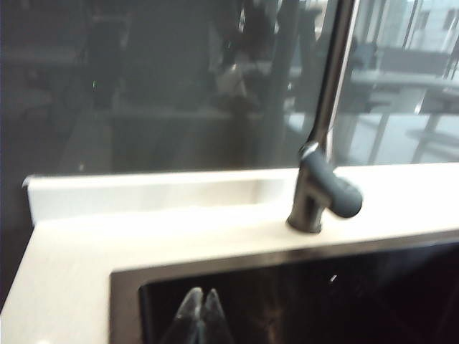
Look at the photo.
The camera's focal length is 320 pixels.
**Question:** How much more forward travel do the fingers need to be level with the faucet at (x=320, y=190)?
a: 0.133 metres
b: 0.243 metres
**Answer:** b: 0.243 metres

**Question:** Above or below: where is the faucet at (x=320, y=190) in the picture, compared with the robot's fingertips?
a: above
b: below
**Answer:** a: above

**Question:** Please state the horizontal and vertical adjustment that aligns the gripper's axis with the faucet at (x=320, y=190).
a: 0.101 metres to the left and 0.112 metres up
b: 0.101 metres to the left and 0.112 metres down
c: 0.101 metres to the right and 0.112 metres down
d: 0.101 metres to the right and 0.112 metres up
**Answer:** c: 0.101 metres to the right and 0.112 metres down

